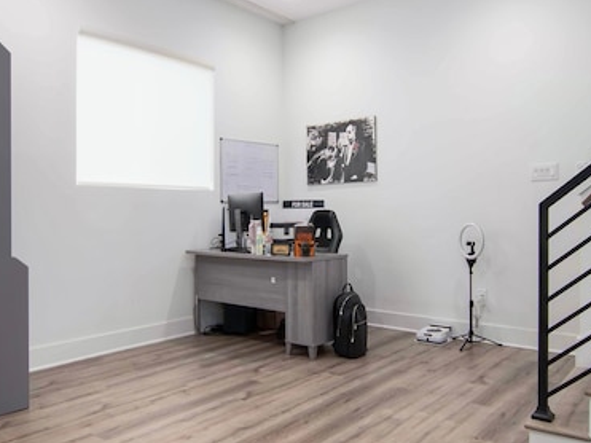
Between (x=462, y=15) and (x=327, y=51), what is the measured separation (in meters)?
1.46

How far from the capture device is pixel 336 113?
18.1 feet

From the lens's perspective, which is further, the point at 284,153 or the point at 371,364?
the point at 284,153

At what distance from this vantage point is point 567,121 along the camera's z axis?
4153mm

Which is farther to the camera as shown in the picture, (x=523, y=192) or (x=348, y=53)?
(x=348, y=53)

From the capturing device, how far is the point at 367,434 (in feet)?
8.70

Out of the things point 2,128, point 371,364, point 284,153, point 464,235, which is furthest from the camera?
point 284,153

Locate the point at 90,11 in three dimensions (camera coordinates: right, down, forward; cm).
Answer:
(-161, -165, 423)

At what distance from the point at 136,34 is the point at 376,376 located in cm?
338

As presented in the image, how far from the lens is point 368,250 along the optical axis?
5300 millimetres

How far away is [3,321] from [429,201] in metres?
3.50

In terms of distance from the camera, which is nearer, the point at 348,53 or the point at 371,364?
the point at 371,364

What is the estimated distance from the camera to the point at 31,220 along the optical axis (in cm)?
385

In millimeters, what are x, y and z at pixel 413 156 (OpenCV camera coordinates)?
(1112, -606, 4981)

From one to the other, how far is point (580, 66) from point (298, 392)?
10.7 feet

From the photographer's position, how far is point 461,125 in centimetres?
470

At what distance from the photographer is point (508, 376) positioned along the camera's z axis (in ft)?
11.6

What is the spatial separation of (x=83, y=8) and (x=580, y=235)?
417 cm

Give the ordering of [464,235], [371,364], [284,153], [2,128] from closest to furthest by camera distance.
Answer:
1. [2,128]
2. [371,364]
3. [464,235]
4. [284,153]

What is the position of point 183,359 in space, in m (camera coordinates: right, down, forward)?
(-0.85, 1.06, 4.10)

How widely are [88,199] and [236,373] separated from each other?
1.79 metres

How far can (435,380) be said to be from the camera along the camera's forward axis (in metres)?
3.49

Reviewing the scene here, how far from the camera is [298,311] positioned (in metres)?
4.13
